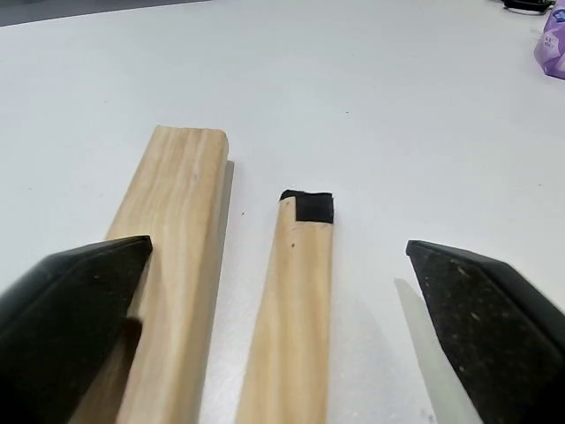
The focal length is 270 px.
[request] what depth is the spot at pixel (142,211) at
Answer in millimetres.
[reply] Approximately 109 millimetres.
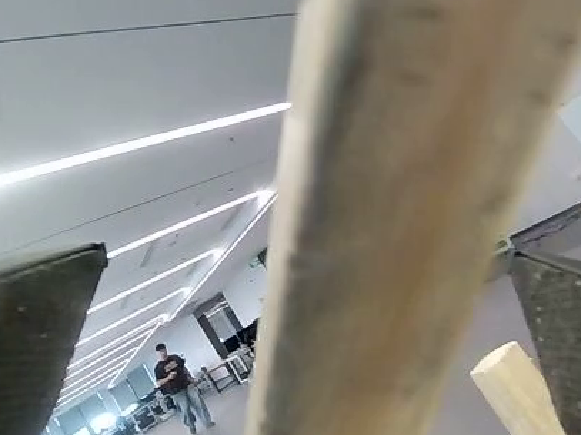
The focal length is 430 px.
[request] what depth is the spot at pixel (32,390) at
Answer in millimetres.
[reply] Approximately 73 millimetres.
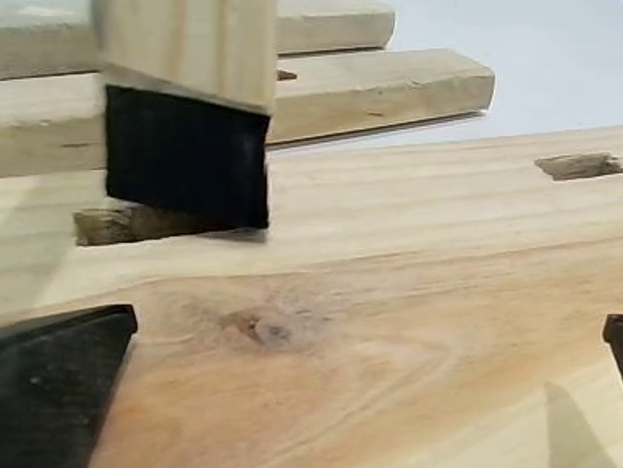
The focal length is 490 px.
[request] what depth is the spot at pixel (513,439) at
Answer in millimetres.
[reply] Approximately 91 millimetres.
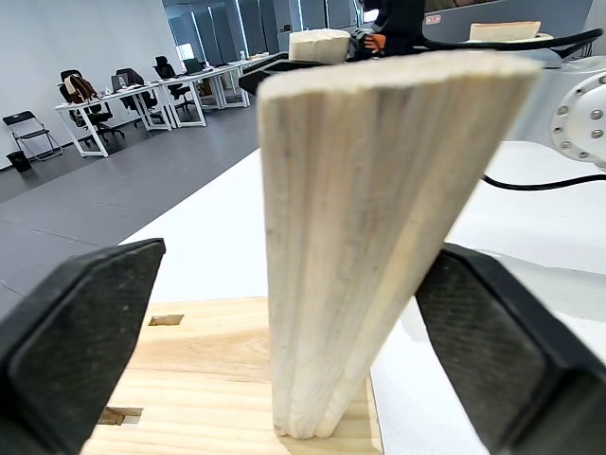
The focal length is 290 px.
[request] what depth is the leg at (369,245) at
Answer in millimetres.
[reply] Approximately 65 millimetres.
